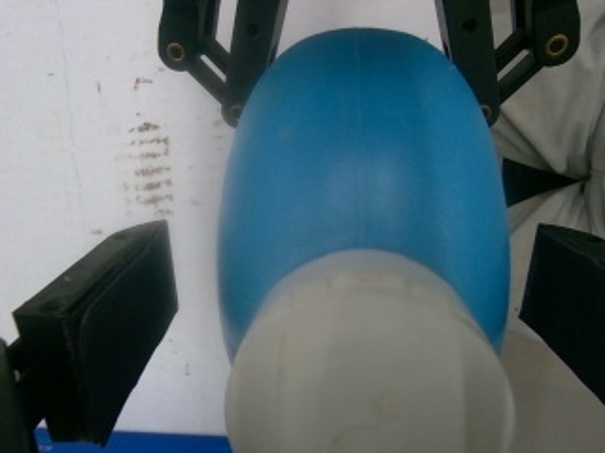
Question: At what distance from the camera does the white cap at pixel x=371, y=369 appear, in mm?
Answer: 40

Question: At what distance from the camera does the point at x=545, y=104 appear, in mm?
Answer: 404

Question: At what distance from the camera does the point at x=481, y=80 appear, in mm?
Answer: 92

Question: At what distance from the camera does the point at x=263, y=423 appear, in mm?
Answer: 41

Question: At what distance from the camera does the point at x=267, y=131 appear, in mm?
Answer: 65

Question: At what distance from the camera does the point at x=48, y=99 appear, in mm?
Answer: 319

